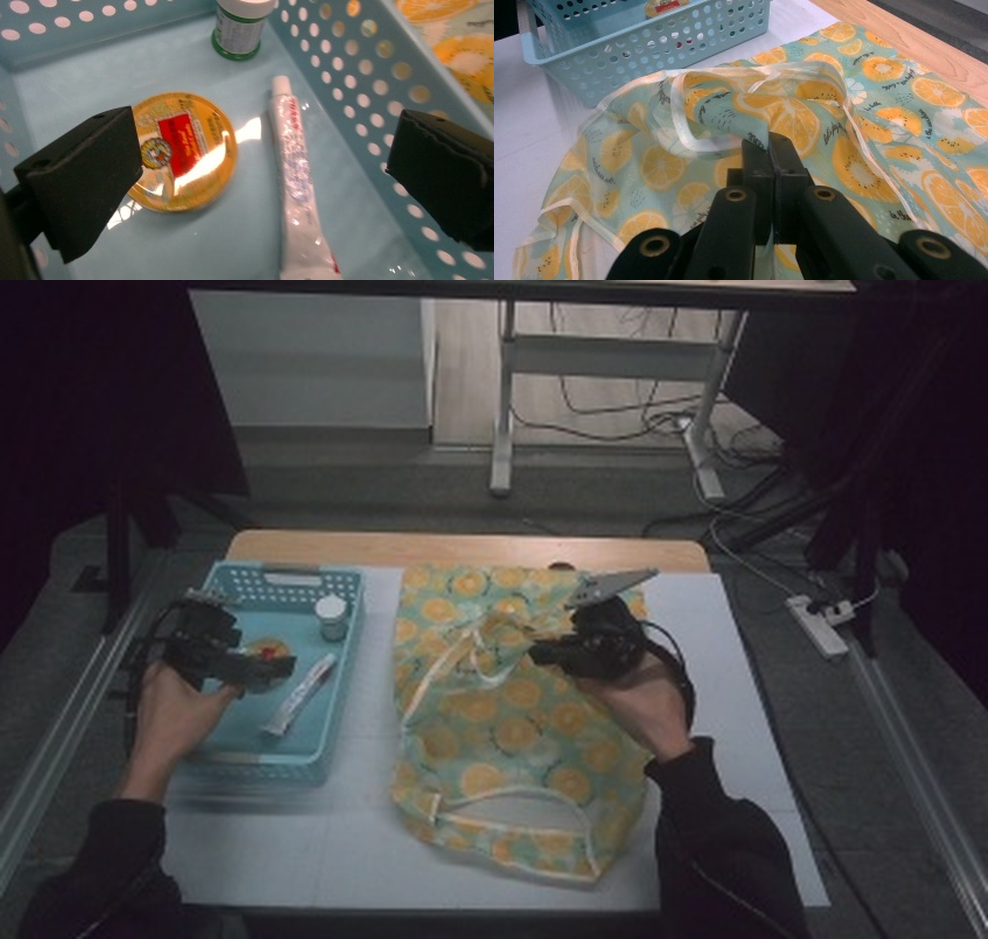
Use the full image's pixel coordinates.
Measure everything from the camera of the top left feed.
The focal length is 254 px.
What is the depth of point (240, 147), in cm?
17.4
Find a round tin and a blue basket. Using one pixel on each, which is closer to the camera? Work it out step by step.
Round tin: pixel (183, 153), depth ≈ 14.2 cm
Blue basket: pixel (325, 53), depth ≈ 17.3 cm
Compare the depths: 14.2 < 17.3
Closer to the camera: round tin
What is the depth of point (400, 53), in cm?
12.8
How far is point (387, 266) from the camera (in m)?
0.163
